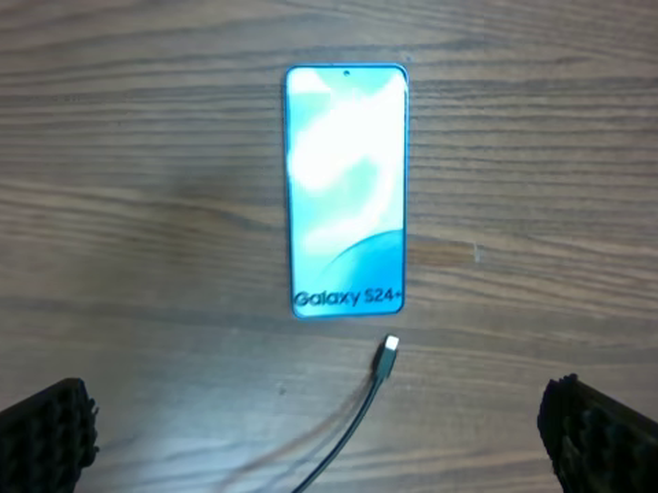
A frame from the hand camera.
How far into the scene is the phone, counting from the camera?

26.8 cm

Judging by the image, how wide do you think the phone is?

7.4 cm

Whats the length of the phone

15.6 cm

